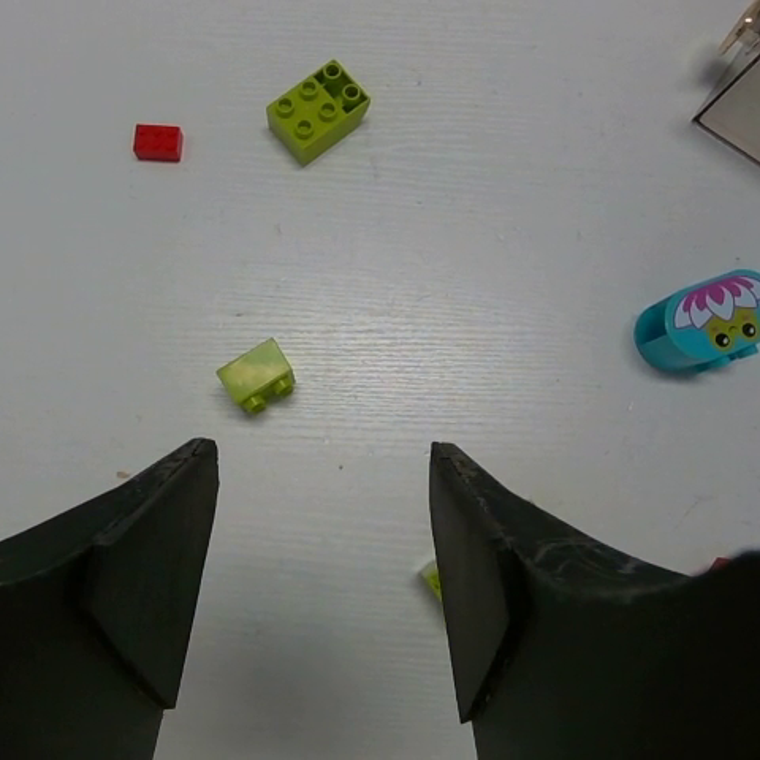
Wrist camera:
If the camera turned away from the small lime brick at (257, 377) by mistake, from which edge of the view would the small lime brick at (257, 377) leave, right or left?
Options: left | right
left

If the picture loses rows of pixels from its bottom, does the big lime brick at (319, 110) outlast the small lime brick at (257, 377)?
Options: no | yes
yes

